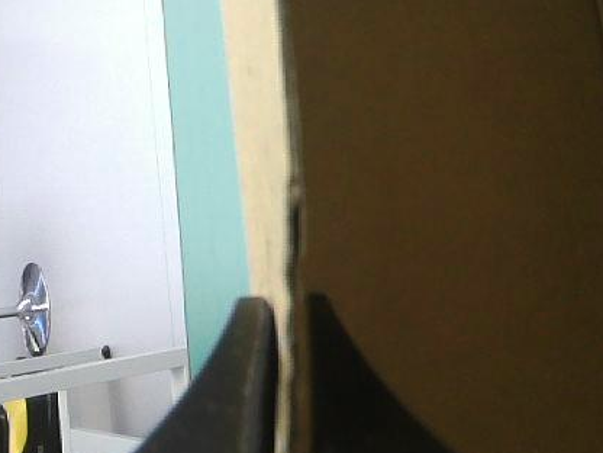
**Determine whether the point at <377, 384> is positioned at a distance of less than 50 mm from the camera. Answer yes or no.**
no

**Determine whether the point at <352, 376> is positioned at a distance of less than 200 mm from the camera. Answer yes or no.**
yes

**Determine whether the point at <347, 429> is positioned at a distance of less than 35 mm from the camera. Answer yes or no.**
no

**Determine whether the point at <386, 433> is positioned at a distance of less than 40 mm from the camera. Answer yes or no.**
no

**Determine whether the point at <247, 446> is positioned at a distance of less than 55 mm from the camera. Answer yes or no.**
no

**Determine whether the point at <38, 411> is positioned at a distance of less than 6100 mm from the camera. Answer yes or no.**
yes

